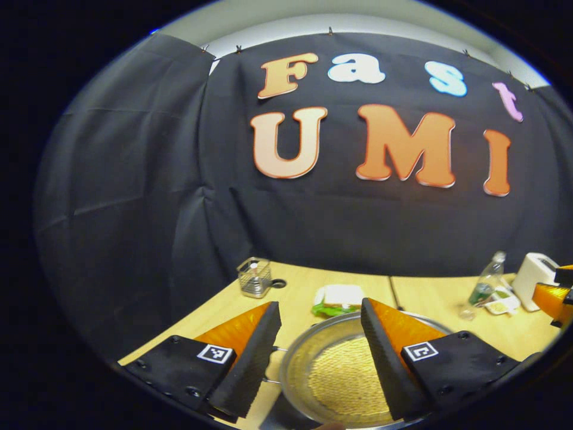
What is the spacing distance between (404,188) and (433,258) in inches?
12.34

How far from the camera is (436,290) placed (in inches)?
16.73

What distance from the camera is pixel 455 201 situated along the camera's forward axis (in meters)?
0.424

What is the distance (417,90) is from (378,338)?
2.258 feet

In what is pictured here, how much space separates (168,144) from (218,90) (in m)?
0.348

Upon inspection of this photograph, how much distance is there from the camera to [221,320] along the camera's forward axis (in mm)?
416

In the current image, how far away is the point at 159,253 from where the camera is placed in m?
0.615

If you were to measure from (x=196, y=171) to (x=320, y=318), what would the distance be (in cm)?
77.4

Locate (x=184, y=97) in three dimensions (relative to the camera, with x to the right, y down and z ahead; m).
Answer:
(-0.485, -0.582, 0.603)

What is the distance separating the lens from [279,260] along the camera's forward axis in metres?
0.809

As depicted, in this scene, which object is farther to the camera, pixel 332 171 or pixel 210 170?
pixel 210 170

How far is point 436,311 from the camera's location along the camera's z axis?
33.6cm

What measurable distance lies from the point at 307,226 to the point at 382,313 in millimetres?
594

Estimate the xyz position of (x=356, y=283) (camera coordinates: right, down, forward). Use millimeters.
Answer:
(222, 255, 556)

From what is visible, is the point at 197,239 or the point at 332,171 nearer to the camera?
the point at 332,171

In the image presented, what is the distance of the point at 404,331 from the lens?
7.2 cm

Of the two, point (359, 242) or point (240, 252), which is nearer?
point (359, 242)

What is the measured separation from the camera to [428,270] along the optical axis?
1.734 ft

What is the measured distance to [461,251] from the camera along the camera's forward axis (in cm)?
44.8

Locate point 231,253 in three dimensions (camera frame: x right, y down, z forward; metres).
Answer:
(-0.254, 0.198, 0.838)

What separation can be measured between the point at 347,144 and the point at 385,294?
1.768 feet
